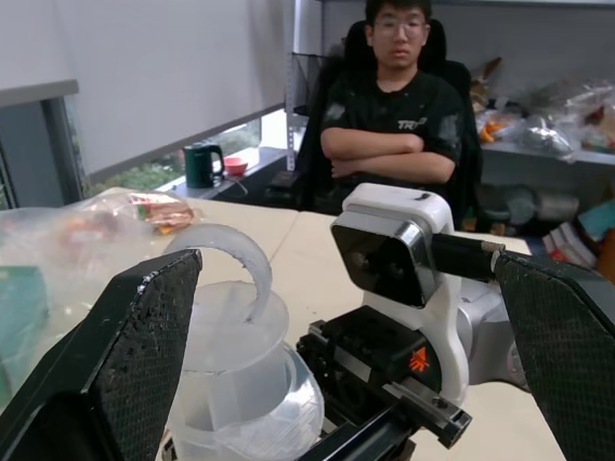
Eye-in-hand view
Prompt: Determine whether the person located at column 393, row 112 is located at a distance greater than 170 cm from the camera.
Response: no

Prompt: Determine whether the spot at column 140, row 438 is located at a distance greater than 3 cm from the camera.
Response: yes

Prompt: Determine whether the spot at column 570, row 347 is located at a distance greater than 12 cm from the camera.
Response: no

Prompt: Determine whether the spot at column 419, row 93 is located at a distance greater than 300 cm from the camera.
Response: no

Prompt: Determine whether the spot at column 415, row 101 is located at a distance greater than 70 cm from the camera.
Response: yes

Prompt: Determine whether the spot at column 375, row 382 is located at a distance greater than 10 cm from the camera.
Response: yes

